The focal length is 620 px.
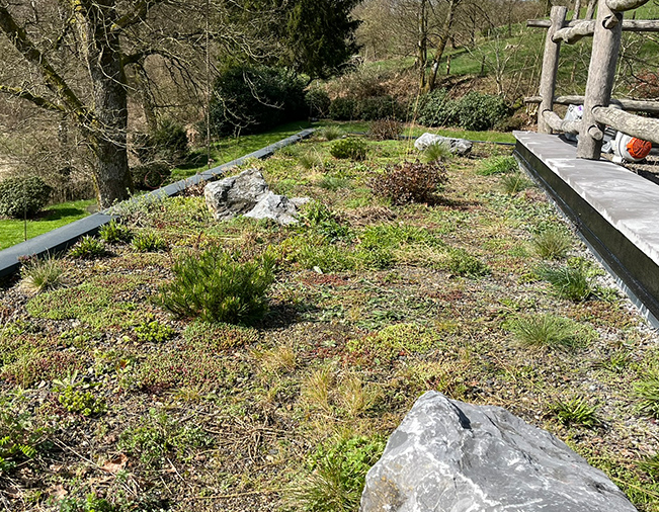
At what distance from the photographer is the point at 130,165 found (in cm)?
1435

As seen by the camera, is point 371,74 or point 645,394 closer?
point 645,394

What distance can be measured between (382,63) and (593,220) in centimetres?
2309

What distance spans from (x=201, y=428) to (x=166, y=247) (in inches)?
124

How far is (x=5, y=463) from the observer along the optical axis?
8.25 feet

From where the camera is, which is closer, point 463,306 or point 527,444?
point 527,444

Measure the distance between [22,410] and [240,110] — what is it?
1613 cm

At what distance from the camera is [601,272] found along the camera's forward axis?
5.11 m

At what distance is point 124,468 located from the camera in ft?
8.59

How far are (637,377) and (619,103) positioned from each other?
6.09 metres

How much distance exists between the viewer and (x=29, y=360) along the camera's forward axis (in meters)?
3.44

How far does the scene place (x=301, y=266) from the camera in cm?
531

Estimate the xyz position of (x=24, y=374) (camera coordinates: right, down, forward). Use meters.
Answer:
(-1.66, 0.65, 3.26)

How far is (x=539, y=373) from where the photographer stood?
350cm

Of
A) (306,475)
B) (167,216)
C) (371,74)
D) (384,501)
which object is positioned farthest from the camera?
(371,74)

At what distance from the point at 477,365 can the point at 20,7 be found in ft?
41.8

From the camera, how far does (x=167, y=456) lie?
273 cm

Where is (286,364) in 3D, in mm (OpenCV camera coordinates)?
(-243, 618, 3503)

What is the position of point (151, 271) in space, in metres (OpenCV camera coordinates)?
(-1.49, 0.13, 5.10)

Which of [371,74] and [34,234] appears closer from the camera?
[34,234]

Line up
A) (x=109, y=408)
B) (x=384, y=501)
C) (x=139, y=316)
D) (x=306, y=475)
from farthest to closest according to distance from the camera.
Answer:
(x=139, y=316) > (x=109, y=408) > (x=306, y=475) > (x=384, y=501)

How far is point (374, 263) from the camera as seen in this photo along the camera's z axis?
5.28 m

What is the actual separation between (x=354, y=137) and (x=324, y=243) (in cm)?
741
